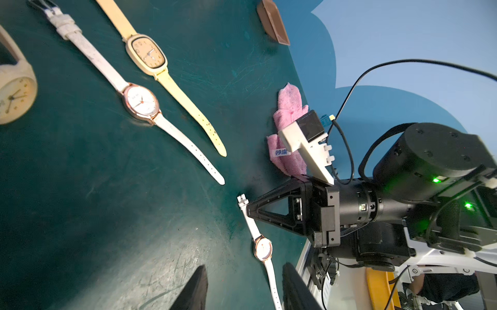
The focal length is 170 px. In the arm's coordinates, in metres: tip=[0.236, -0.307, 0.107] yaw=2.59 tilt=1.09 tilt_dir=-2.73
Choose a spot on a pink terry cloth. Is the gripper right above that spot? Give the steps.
Pink terry cloth: at (290, 164)
Going straight down, the gripper lands at: (166, 255)
Error right in the image ≈ 0.199 m
Error up in the image ≈ 0.132 m
Image right, in the arm's axes = (cos(yaw), sin(yaw)) = (cos(2.59), sin(2.59)) = (-0.852, 0.524)
Image up, in the arm's axes = (-sin(yaw), cos(yaw)) = (-0.524, -0.852)
Move = error right · image right + error up · image up = 0.199 · (-0.852, 0.524) + 0.132 · (-0.524, -0.852) = (-0.239, -0.008) m
Goal = tip + move = (0.236, -0.307) + (-0.239, -0.008) = (-0.003, -0.315) m
Length of the move = √((-0.239)² + (-0.008)²) = 0.239 m
Lined up (within 0.02 m)? 0.239 ≥ 0.02, so no
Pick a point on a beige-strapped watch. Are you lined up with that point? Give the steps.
Beige-strapped watch: at (145, 53)
Going straight down, the gripper lands at: (166, 255)
Error right in the image ≈ -0.053 m
Error up in the image ≈ 0.179 m
Image right, in the arm's axes = (cos(yaw), sin(yaw)) = (cos(2.59), sin(2.59)) = (-0.852, 0.524)
Image up, in the arm's axes = (-sin(yaw), cos(yaw)) = (-0.524, -0.852)
Move = error right · image right + error up · image up = -0.053 · (-0.852, 0.524) + 0.179 · (-0.524, -0.852) = (-0.049, -0.180) m
Goal = tip + move = (0.236, -0.307) + (-0.049, -0.180) = (0.187, -0.487) m
Length of the move = √((-0.049)² + (-0.180)²) = 0.187 m
Lined up (within 0.02 m)? 0.187 ≥ 0.02, so no
